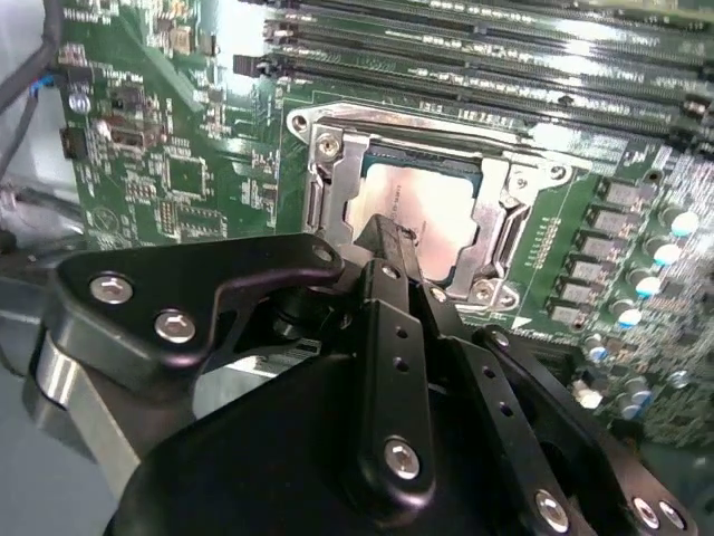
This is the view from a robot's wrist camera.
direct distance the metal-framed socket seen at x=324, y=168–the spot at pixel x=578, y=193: 9.4 centimetres.
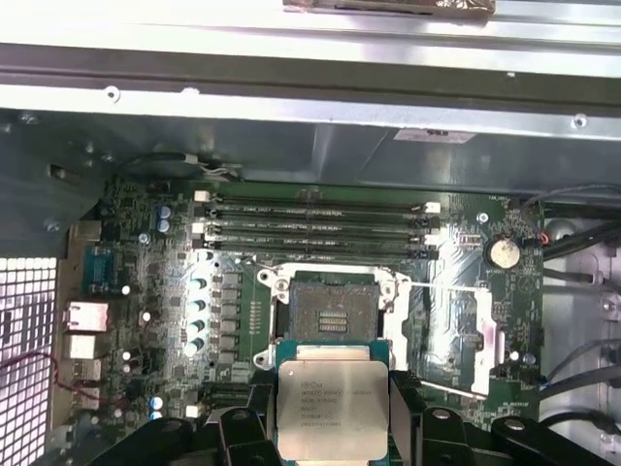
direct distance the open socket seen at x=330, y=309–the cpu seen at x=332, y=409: 11.5 centimetres.
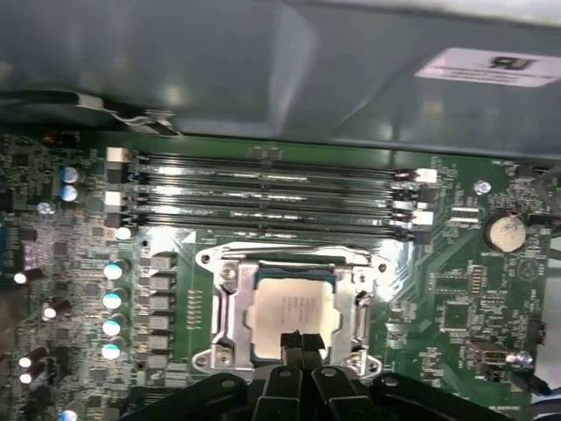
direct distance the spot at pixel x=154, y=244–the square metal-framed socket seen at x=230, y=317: 5.5 centimetres.
